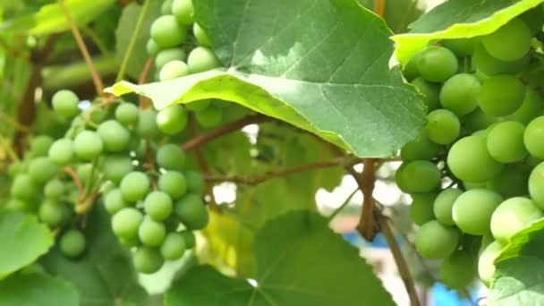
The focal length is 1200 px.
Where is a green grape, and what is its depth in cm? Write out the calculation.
Pixel: (472, 160)
Edges: (451, 148), (497, 174)
Size in pixels = sqrt((497 - 451)**2 + (174 - 148)**2) = 53 px
Real size ~ 1.5 cm
Distance from the camera = focal length * real size / size in pixels = 1200 * 1.5 / 53 = 34.0 cm
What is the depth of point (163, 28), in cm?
44.2
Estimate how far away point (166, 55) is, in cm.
44.3
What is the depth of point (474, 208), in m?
0.337
